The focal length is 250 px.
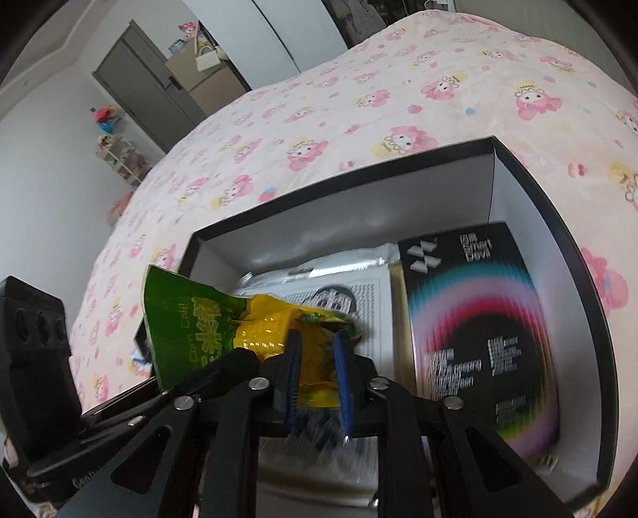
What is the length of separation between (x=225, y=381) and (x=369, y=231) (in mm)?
172

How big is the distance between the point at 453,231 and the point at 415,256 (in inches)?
1.60

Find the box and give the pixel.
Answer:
[558,223]

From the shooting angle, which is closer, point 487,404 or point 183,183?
point 487,404

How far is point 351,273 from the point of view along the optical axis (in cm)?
20.7

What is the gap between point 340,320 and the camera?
0.160 metres

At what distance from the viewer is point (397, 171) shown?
0.545 ft

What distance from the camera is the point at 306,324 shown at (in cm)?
14.4

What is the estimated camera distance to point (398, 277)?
197mm

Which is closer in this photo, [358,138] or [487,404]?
[487,404]

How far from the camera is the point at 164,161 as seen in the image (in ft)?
3.452

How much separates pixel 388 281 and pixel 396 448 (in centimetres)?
15.1

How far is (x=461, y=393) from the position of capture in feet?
0.399

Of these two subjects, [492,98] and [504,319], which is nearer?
[504,319]

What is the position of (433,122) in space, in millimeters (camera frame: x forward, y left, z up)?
(296, -182, 233)

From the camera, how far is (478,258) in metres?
0.159

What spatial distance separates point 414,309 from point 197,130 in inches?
52.87

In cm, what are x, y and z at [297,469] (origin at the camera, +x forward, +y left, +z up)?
(13.9, 1.4, -14.6)
